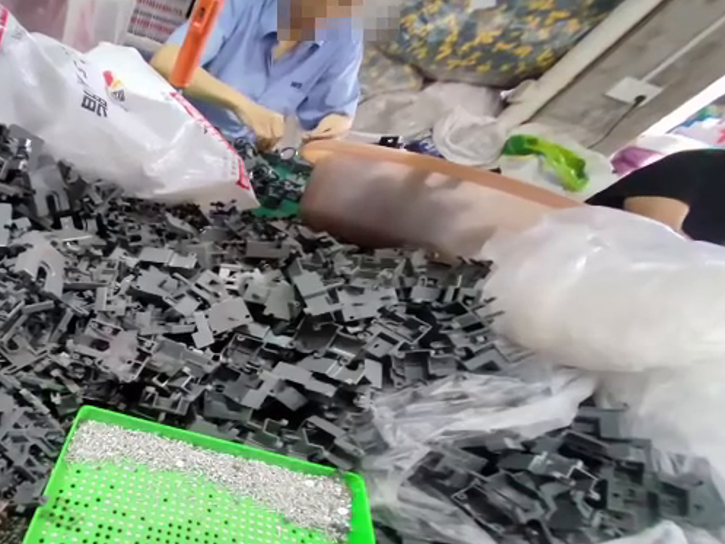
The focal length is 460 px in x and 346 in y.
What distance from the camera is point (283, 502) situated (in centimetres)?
35.3

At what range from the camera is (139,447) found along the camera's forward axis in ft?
1.02

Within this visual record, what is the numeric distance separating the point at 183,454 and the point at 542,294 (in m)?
0.37

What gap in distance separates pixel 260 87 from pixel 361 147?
659 mm

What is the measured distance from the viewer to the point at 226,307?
15.13 inches

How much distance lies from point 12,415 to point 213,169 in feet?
1.69

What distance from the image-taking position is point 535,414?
0.47 m

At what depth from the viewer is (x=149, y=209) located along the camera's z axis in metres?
0.54

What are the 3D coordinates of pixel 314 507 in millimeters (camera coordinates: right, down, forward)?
(-27, 245, 365)

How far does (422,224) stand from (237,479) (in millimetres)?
433

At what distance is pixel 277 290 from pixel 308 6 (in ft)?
2.79

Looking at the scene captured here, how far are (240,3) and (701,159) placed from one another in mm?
977

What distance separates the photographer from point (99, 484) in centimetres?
27.2

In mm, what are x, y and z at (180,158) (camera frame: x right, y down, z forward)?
(-224, -205, 613)

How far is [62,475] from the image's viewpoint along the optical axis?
0.842ft

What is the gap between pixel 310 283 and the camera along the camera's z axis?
411 mm

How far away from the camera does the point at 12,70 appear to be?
41.0cm

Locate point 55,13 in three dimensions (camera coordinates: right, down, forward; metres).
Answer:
(-1.029, -1.252, 1.551)
